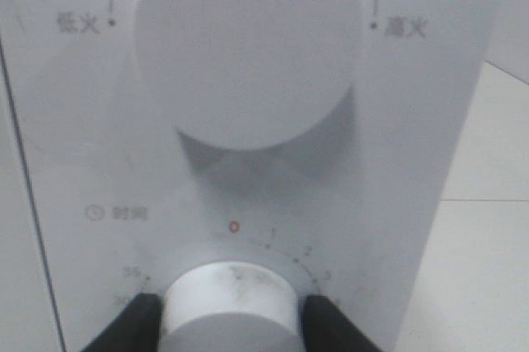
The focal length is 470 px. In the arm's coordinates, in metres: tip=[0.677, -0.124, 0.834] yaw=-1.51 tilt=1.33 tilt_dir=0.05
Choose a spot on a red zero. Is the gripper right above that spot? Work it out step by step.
Red zero: at (233, 228)
Where the gripper would land: (231, 328)
Error right in the image ≈ 0.000 m
Error up in the image ≈ 0.006 m
Image right, in the arm's axes = (cos(yaw), sin(yaw)) = (cos(-1.51), sin(-1.51)) = (0.061, -0.998)
Image up, in the arm's axes = (-sin(yaw), cos(yaw)) = (0.998, 0.061)
Move = error right × image right + error up × image up = 0.000 × (0.061, -0.998) + 0.006 × (0.998, 0.061) = (0.006, 0.000) m
New position = tip + move = (0.677, -0.124) + (0.006, 0.000) = (0.683, -0.124) m
Length of the move = √(0.006² + 0.000²) = 0.006 m
Lined up (within 0.02 m)? 0.006 < 0.02, so yes
